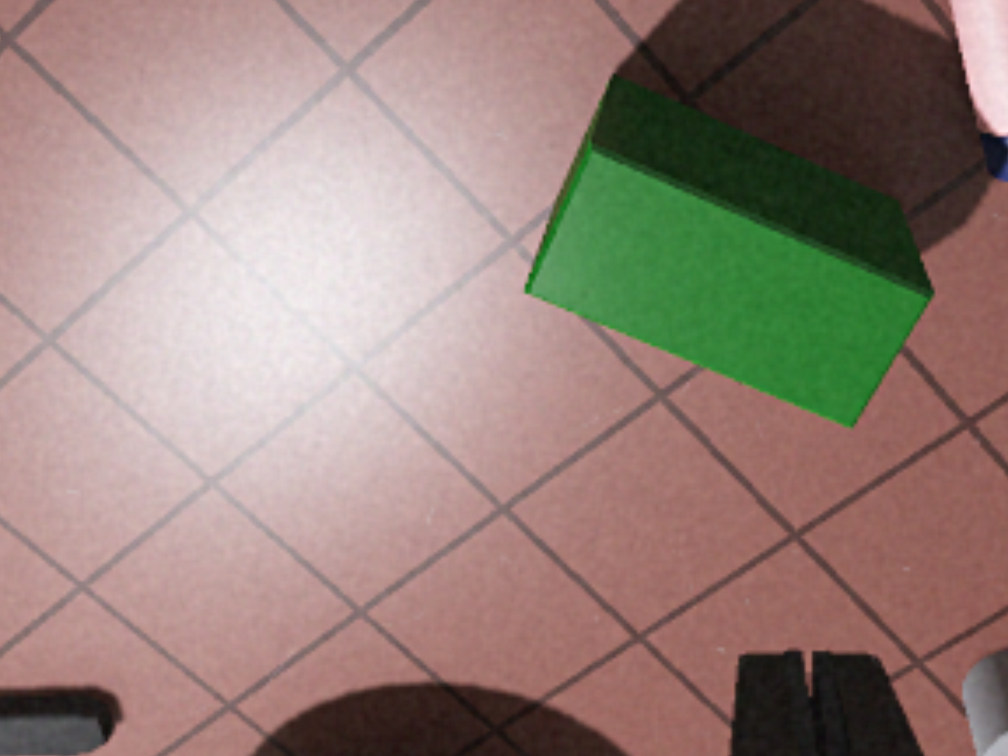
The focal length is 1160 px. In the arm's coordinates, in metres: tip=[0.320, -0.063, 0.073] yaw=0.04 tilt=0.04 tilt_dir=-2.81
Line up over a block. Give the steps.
Block: pixel (733, 253)
Where the gripper would land: (767, 267)
Error right in the image ≈ -0.007 m
Error up in the image ≈ 0.003 m
Image right, in the arm's axes = (cos(yaw), sin(yaw)) = (cos(0.04), sin(0.04)) = (0.999, 0.040)
Image up, in the arm's axes = (-sin(yaw), cos(yaw)) = (-0.040, 0.999)
Move = error right × image right + error up × image up = -0.007 × (0.999, 0.040) + 0.003 × (-0.040, 0.999) = (-0.007, 0.003) m
Target = tip + move = (0.320, -0.063) + (-0.007, 0.003) = (0.313, -0.060) m
Distance to move = √((-0.007)² + 0.003²) = 0.008 m
Lined up before the move (within 0.02 m)? 0.008 < 0.02, so yes
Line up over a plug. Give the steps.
Plug: pixel (33, 726)
Where the gripper would land: (767, 267)
Error right in the image ≈ -0.208 m
Error up in the image ≈ -0.172 m
Image right, in the arm's axes = (cos(yaw), sin(yaw)) = (cos(0.04), sin(0.04)) = (0.999, 0.040)
Image up, in the arm's axes = (-sin(yaw), cos(yaw)) = (-0.040, 0.999)
Move = error right × image right + error up × image up = -0.208 × (0.999, 0.040) + (-0.172) × (-0.040, 0.999) = (-0.201, -0.180) m
Target = tip + move = (0.320, -0.063) + (-0.201, -0.180) = (0.119, -0.243) m
Distance to move = √((-0.201)² + (-0.180)²) = 0.270 m
Lined up before the move (within 0.02 m)? 0.270 ≥ 0.02, so no
